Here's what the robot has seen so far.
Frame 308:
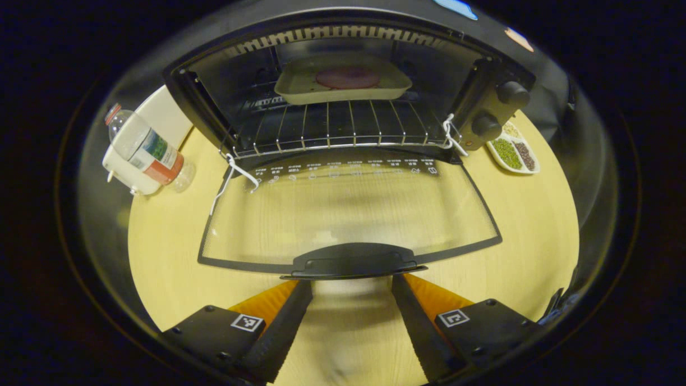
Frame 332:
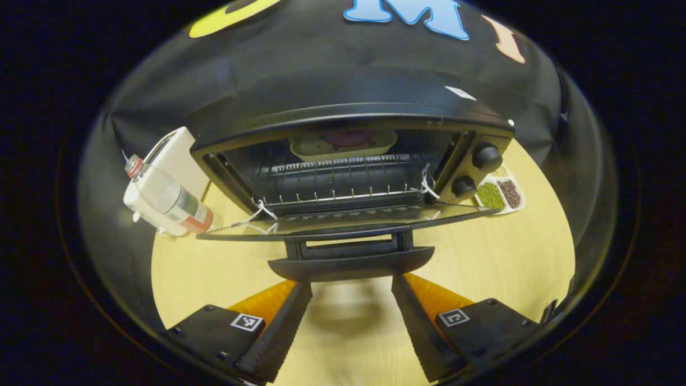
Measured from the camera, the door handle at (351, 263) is 95 mm away.
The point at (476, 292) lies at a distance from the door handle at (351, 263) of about 229 mm.
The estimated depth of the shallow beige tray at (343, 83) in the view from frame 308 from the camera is 179 mm.
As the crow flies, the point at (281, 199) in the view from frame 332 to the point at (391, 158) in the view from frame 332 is 168 mm.
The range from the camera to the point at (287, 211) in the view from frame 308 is 180 mm.
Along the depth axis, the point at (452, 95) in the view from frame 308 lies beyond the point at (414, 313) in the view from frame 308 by 57 mm.
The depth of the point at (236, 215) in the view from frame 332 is 269 mm.
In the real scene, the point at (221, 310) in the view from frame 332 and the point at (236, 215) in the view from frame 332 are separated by 241 mm, point to point.
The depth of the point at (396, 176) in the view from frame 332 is 236 mm.
